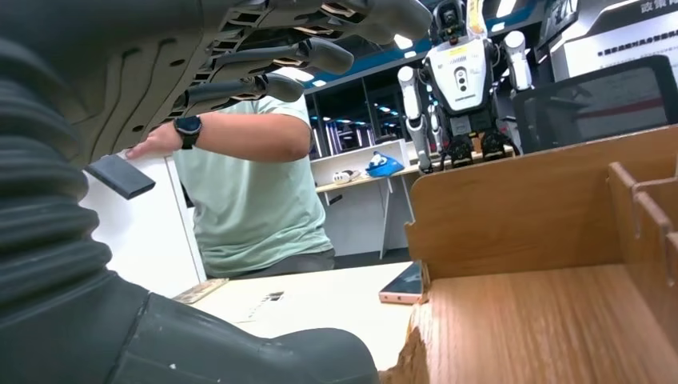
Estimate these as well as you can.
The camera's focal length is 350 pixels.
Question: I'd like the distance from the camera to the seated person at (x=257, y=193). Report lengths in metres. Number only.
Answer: 0.906

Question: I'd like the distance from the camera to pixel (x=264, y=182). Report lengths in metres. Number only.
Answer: 0.908

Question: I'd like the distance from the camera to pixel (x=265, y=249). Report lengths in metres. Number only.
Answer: 0.899

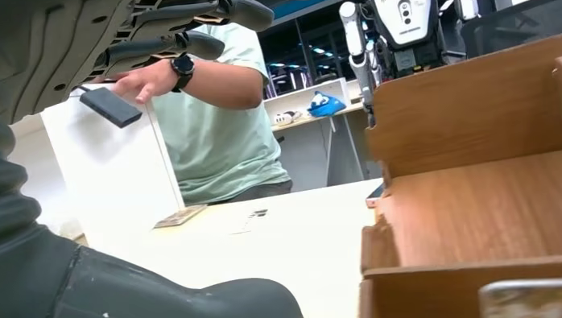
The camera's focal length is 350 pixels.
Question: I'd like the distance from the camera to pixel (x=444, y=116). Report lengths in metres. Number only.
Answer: 0.217

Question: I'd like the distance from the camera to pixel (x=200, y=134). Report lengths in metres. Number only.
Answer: 0.938

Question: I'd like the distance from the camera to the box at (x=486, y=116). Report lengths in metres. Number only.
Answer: 0.212

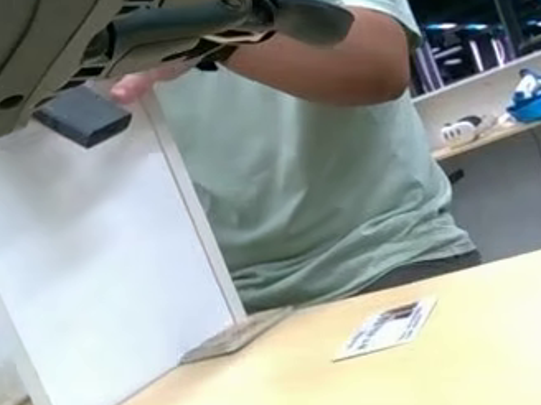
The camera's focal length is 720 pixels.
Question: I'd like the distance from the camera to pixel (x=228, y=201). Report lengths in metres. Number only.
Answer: 0.973

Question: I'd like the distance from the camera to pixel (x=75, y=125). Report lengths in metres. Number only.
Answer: 0.502

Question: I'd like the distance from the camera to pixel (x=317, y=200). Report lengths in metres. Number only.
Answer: 0.929

